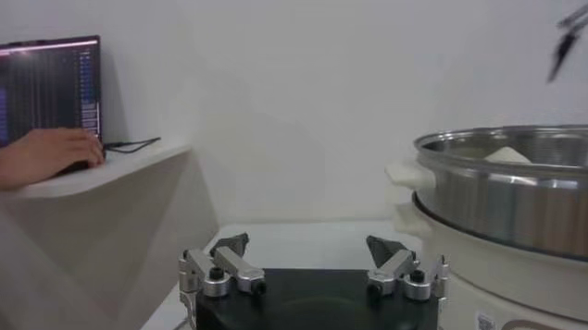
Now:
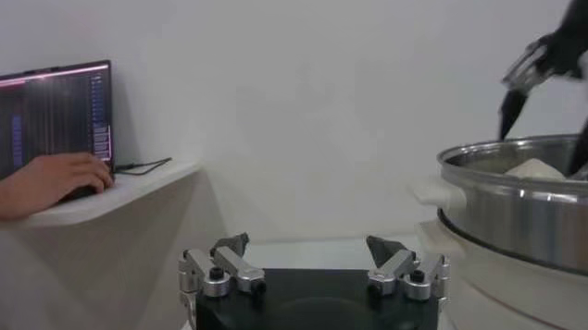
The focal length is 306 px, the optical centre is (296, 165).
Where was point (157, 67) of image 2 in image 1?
[147, 45]
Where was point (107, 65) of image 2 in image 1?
[96, 40]
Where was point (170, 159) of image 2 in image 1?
[159, 139]
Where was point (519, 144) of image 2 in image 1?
[493, 133]
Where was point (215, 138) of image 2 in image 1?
[204, 118]
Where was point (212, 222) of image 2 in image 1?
[200, 202]
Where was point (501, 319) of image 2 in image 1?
[463, 294]
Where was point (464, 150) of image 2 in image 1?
[441, 137]
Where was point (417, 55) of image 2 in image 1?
[406, 42]
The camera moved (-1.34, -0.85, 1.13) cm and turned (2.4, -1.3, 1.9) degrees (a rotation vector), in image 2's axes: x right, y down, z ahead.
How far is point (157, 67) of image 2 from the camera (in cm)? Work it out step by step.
In image 1: (147, 45)
Lens distortion: small
With the camera's turn undone = (147, 45) rotated by (-2.4, 1.3, -1.9) degrees = (154, 65)
Shift in x = 154 - 157 = -3 px, too small to triangulate
Depth: about 71.1 cm
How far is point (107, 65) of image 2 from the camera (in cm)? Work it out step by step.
In image 1: (96, 40)
Lens distortion: small
With the camera's turn undone = (96, 40) rotated by (-2.4, 1.3, -1.9) degrees = (105, 63)
Shift in x = 105 - 107 = -2 px, too small to triangulate
Depth: about 69.8 cm
